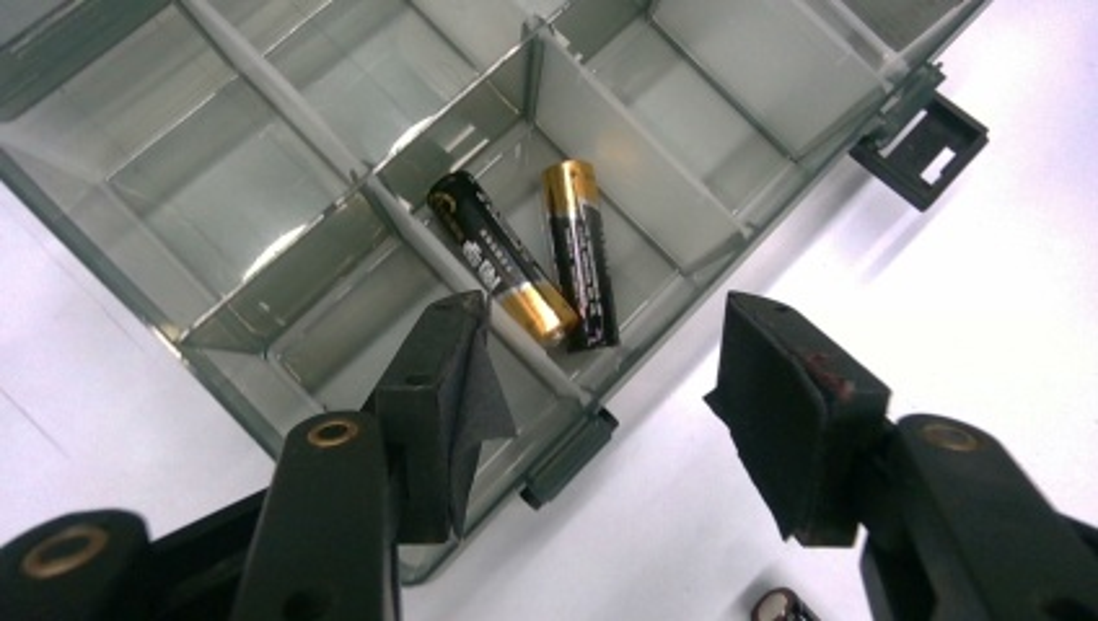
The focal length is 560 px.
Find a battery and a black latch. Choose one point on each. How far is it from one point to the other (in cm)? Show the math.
Battery: pixel (508, 272), depth: about 13.3 cm
Black latch: pixel (920, 161), depth: about 14.1 cm
Difference in the image plane: about 10.7 cm
Depth difference = 14.1 - 13.3 = 0.8 cm
Distance = sqrt(difference in the image plane^2 + depth difference^2) = sqrt(10.7^2 + 0.8^2) = 10.7 cm
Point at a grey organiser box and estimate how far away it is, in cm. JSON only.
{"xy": [234, 133], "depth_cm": 15.0}
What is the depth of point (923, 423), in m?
0.06
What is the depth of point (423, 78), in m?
0.16
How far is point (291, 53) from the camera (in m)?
0.15
